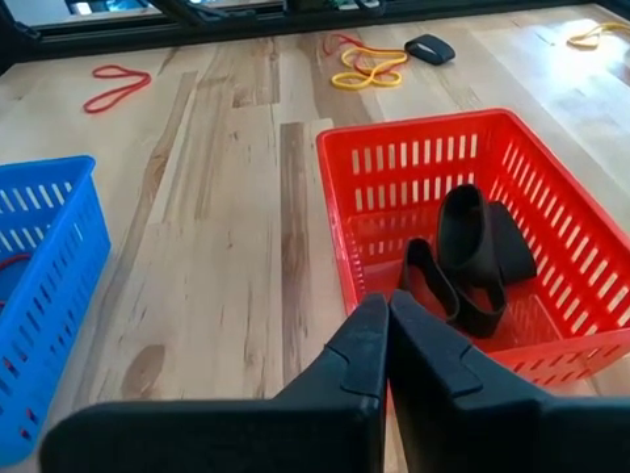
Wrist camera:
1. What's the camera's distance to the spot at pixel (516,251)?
20.1 centimetres
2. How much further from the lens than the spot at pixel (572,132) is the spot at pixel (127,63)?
19.1 centimetres
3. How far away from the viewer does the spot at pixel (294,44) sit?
50.1 centimetres
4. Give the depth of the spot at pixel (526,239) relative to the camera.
21.5 centimetres
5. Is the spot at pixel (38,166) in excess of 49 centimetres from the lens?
no
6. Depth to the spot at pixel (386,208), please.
26.1 centimetres
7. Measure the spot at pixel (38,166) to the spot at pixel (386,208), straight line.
19.6 centimetres
